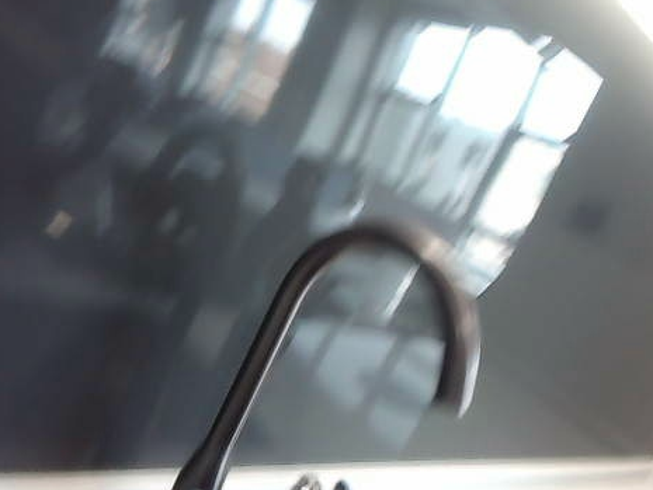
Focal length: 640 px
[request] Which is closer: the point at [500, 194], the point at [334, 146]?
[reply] In the depth comparison of the point at [500, 194] and the point at [334, 146], the closer one is the point at [334, 146].
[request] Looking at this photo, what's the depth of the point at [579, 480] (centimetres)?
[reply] Looking through the camera, the point at [579, 480] is about 115.5 centimeters away.
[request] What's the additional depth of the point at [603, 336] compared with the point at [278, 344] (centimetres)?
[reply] In this image, the point at [603, 336] is behind the point at [278, 344] by roughly 50.1 centimeters.
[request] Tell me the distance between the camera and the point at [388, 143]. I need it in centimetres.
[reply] From the lens, the point at [388, 143] is about 64.5 centimeters away.
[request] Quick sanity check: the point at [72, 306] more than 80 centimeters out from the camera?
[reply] nope
